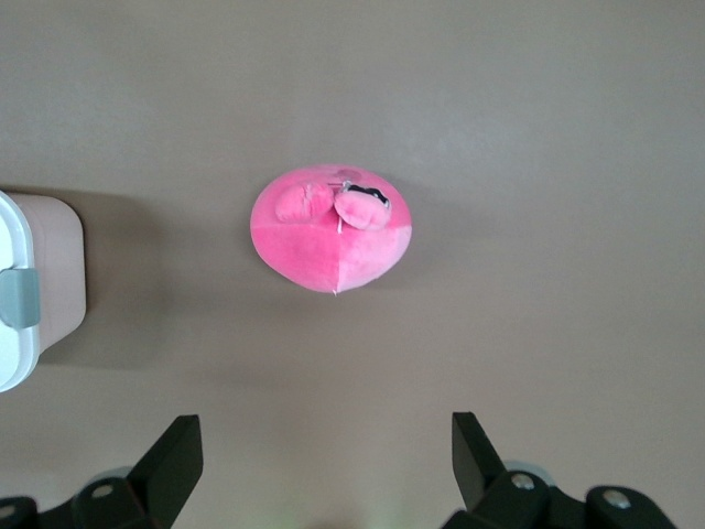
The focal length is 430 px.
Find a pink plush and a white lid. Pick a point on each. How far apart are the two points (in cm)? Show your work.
Pink plush: pixel (328, 225), depth ≈ 42.6 cm
White lid: pixel (18, 342), depth ≈ 46.2 cm
Difference in the image plane ≈ 36.4 cm
Depth difference = 46.2 − 42.6 = 3.6 cm
Total distance = √(difference in the image plane² + depth difference²) = √(36.4² + 3.6²) = 36.6 cm
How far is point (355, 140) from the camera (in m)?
0.559
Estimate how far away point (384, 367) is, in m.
0.622
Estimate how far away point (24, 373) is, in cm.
47.7
